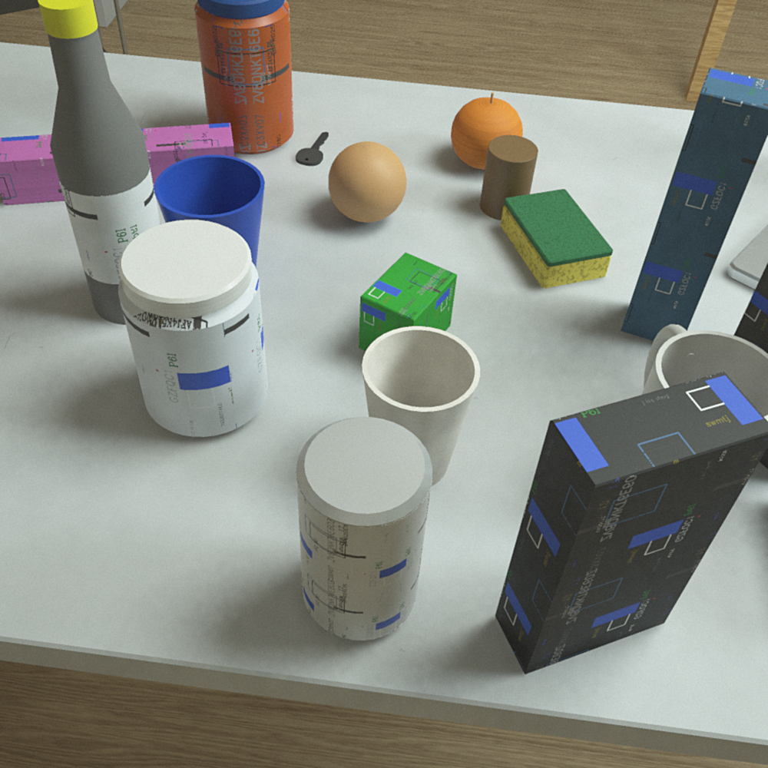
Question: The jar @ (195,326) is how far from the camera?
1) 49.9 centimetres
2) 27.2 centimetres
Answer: 1)

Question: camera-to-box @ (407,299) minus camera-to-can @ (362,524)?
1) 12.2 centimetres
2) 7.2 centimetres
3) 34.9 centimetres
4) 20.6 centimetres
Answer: 4)

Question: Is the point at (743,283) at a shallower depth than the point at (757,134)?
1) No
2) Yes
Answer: 1)

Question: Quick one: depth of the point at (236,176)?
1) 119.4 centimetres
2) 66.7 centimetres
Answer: 2)

